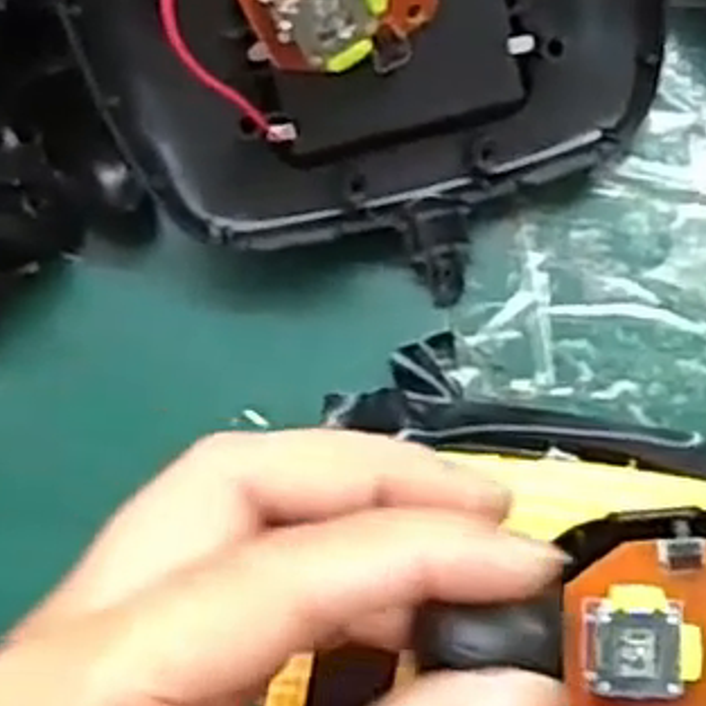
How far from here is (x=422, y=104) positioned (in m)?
0.279

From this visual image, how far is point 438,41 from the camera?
0.905 ft

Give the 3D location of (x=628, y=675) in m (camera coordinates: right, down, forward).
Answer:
(0.050, 0.059, 0.234)

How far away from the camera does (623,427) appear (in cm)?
28.3

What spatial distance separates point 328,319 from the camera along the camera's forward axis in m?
0.302

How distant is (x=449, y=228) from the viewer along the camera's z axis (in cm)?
28.4

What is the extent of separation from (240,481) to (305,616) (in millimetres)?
31

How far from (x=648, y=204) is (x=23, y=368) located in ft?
0.488

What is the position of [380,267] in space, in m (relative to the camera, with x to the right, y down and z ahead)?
(0.006, -0.020, 0.302)

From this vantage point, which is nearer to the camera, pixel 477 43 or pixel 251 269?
pixel 477 43

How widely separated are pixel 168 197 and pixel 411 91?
0.056 metres

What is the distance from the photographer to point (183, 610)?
18.4 centimetres

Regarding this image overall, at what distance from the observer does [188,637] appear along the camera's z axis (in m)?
0.183

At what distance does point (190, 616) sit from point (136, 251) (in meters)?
0.144

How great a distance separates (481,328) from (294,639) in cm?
11.8

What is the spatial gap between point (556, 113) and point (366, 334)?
6.6 cm

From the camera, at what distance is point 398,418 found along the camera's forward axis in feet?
0.924

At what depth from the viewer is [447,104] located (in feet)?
0.921

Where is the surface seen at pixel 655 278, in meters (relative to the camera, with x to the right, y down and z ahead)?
(0.067, -0.017, 0.287)
